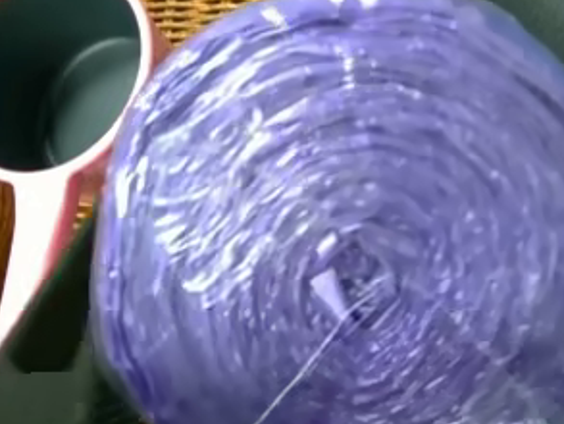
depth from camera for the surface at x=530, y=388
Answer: 2.9 inches.
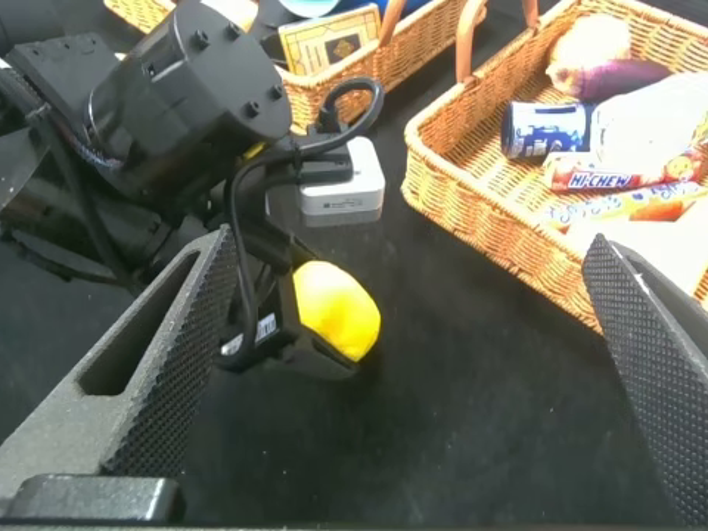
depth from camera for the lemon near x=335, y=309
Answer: 11.9 inches.
